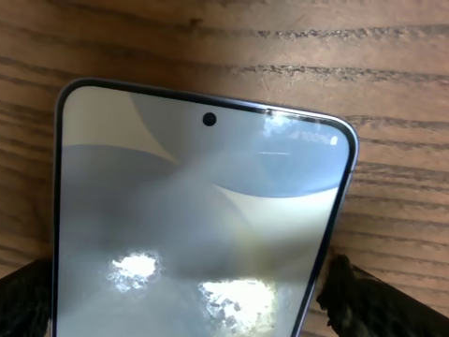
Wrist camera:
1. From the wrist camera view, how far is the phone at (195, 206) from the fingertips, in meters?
0.028 meters
